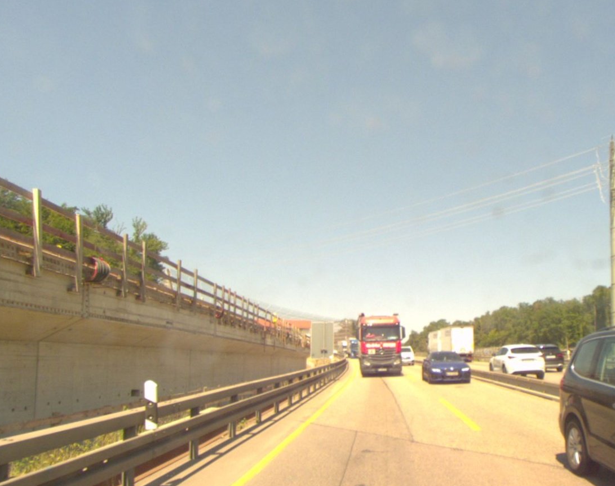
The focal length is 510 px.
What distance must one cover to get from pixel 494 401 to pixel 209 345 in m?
13.1

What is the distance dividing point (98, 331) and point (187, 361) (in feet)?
27.8

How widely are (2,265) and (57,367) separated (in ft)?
13.1

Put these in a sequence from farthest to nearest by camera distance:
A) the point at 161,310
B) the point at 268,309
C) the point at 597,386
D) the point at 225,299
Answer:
1. the point at 268,309
2. the point at 225,299
3. the point at 161,310
4. the point at 597,386

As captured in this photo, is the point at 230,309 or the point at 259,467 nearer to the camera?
the point at 259,467

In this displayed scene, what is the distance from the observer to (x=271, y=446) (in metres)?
9.03

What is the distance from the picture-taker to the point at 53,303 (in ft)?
37.8

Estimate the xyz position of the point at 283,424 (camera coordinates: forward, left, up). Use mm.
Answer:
(11690, 544, -4270)

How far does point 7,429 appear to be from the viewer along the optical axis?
1116cm

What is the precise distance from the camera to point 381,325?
29.9 meters

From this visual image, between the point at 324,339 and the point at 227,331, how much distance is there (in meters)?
5.96

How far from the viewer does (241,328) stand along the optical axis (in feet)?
86.9

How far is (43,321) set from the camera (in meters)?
11.2

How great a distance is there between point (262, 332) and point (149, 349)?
14.2 m

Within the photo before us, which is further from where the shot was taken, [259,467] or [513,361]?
[513,361]

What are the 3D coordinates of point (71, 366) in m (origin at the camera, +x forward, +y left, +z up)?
(13.68, 5.84, -3.23)

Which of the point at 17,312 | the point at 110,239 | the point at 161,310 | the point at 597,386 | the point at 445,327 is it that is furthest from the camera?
the point at 445,327

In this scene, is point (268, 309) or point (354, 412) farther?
point (268, 309)

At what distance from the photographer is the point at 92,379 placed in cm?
1453

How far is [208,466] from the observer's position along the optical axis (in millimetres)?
7601

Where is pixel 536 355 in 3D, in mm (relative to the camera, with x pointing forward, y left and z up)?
(20064, -9737, -4637)

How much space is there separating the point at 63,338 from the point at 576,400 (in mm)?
11551

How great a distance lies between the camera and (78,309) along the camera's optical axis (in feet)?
40.6
